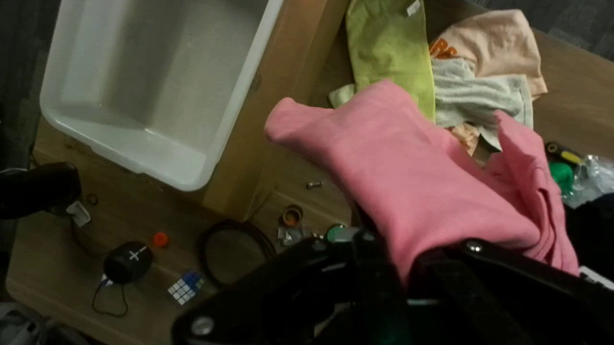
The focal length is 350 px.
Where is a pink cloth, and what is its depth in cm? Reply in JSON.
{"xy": [438, 201], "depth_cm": 13.3}
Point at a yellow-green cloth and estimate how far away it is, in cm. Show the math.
Position in the image: (386, 32)
Opposite edges: (352, 65), (429, 56)
Span in the image = sqrt((429 - 352)**2 + (65 - 56)**2) = 78 px
Actual span ~ 15.6 cm
Depth = focal length * actual span / span in the image = 350 * 15.6 / 78 = 70.0 cm
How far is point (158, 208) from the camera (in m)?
0.91
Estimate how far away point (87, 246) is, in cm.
97.2
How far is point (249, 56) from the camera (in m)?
0.44
